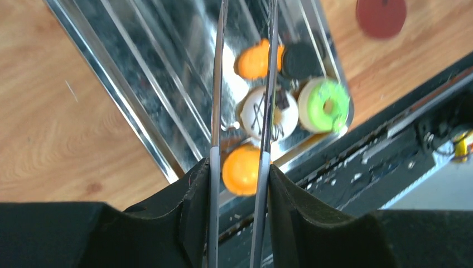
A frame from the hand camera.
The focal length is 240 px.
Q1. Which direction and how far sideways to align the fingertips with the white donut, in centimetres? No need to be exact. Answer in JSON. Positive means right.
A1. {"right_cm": 5}

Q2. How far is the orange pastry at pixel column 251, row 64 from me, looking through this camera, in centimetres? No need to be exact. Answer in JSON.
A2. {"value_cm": 27}

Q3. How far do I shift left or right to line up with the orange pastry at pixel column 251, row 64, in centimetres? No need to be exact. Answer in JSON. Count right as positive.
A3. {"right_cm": 1}

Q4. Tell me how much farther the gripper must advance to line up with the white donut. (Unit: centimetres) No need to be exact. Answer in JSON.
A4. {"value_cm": 11}

